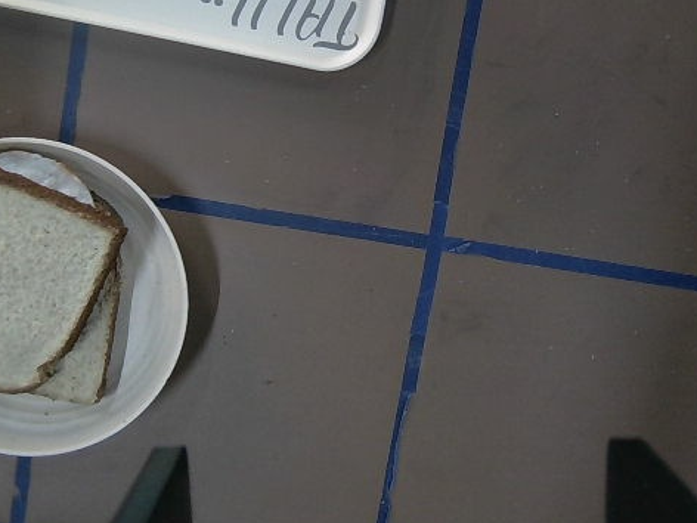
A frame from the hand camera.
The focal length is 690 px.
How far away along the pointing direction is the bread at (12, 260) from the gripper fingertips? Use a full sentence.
The gripper's remaining advance to be level with the bread at (12, 260) is 24.0 centimetres.

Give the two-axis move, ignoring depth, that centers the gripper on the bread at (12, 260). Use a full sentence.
You point straight at the bread at (12, 260) after moving 20.5 centimetres to the left and 0.2 centimetres up.

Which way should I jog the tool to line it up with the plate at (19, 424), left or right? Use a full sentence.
The lateral correction needed for the plate at (19, 424) is to the left.

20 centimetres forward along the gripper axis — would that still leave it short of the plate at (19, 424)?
yes

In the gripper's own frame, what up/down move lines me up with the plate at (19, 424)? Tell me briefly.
Shift 11.2 centimetres down.

